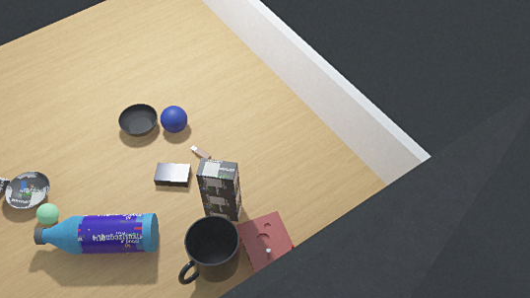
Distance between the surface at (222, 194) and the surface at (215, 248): 10.8 centimetres
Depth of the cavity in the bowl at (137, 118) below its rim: 2.6 centimetres
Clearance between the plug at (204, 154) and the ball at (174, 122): 4.2 centimetres
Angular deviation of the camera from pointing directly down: 36 degrees
